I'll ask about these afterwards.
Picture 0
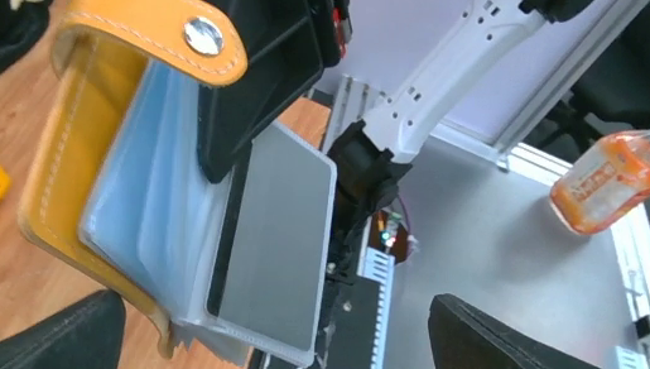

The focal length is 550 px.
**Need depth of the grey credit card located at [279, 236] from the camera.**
Close to 20.6 centimeters.

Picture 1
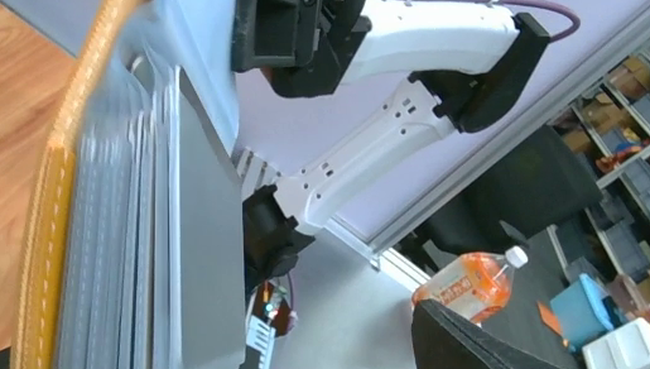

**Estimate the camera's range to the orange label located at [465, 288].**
It's about 89.2 centimeters away.

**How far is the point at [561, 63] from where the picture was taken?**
82.3 centimeters from the camera.

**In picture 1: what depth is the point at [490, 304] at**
Close to 88.2 centimeters.

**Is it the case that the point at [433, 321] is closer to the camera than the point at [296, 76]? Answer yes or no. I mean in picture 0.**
Yes

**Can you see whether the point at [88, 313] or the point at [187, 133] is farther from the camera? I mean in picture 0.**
That's the point at [187, 133].

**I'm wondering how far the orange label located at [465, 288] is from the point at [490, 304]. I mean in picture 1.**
That's roughly 4.5 centimeters.

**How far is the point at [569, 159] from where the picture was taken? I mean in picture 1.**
Roughly 264.8 centimeters.

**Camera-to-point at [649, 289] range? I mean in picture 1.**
443.2 centimeters.

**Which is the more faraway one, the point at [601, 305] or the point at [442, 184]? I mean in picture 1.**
The point at [601, 305] is further away.

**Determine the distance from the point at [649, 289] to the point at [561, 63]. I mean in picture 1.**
Estimated: 434.7 centimeters.

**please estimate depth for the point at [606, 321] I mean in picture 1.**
Looks like 393.4 centimeters.

